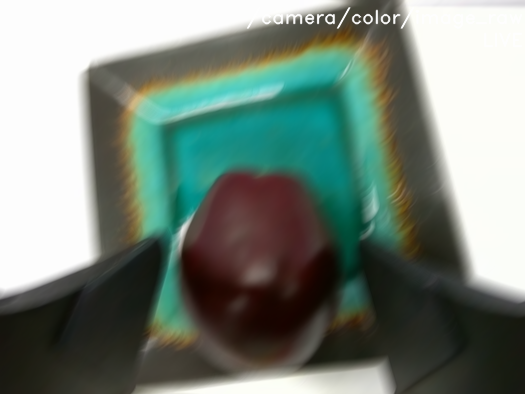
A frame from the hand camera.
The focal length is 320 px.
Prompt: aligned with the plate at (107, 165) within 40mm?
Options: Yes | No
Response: No

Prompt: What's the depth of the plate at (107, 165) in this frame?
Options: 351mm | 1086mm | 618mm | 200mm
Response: 200mm

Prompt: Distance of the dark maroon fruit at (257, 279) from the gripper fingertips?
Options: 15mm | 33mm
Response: 33mm

